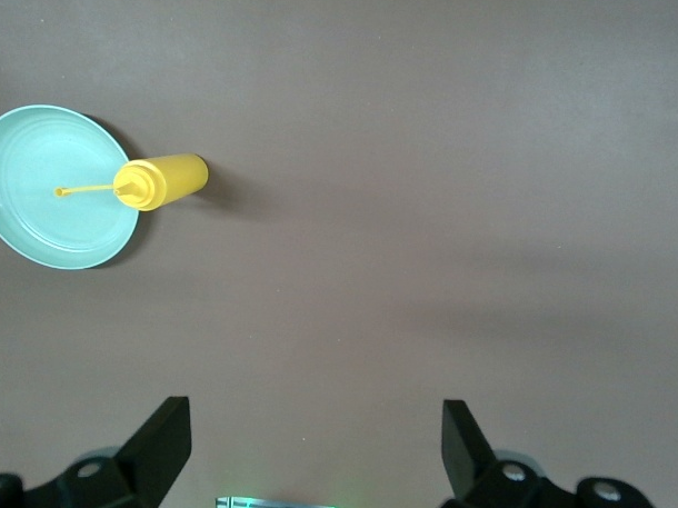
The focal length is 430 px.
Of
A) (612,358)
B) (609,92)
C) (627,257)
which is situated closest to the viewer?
(609,92)

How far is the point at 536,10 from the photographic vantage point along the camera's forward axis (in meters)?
0.471

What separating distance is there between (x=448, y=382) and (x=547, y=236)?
9.47 inches

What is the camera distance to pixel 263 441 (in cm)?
64.0

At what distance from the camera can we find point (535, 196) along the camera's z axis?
0.527 m

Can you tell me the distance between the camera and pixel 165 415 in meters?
0.134

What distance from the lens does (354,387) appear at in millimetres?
608

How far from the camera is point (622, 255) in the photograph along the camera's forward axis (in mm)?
543

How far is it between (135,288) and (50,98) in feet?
0.826

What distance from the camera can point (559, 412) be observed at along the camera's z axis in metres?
0.609

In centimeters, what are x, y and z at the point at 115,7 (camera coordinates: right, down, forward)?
(-25.4, -28.0, 48.7)

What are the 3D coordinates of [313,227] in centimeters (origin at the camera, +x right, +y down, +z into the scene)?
(-3.1, -3.4, 54.6)

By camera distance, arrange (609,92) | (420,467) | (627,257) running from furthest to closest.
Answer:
1. (420,467)
2. (627,257)
3. (609,92)

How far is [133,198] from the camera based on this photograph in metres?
0.391

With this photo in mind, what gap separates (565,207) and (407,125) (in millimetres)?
224

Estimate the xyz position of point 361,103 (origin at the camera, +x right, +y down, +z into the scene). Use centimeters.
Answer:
(2.7, -17.7, 50.4)

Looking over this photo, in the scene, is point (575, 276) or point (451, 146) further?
point (575, 276)

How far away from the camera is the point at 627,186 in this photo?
0.519m

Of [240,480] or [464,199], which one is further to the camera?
[240,480]

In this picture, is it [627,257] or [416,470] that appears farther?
[416,470]

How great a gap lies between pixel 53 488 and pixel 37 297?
0.594 meters

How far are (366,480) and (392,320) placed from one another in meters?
0.268

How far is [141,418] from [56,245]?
27.6 cm
